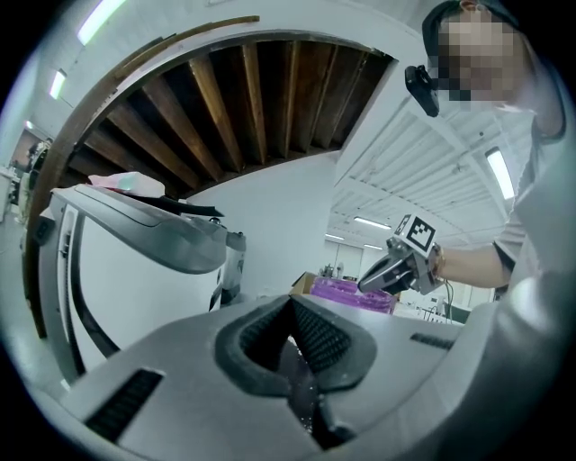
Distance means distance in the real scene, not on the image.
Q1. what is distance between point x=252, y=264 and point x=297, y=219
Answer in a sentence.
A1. The real-world distance between point x=252, y=264 and point x=297, y=219 is approximately 0.68 metres.

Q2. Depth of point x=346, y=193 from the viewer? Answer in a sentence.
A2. Point x=346, y=193 is at a depth of 2.82 metres.

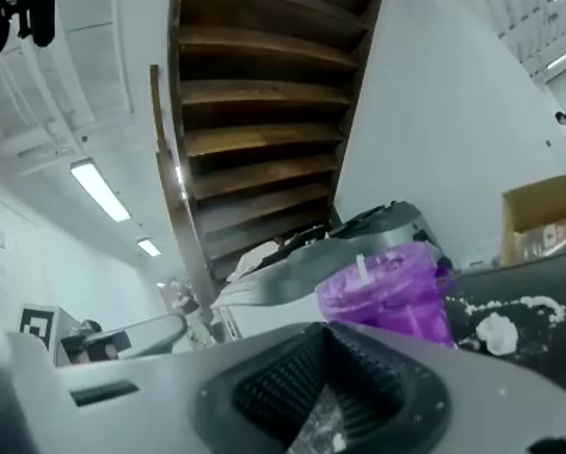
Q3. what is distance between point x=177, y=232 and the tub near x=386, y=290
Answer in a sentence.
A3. The real-world distance between point x=177, y=232 and the tub near x=386, y=290 is approximately 1.72 metres.

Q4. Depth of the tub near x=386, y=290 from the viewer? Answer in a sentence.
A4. The tub near x=386, y=290 is at a depth of 0.19 metres.

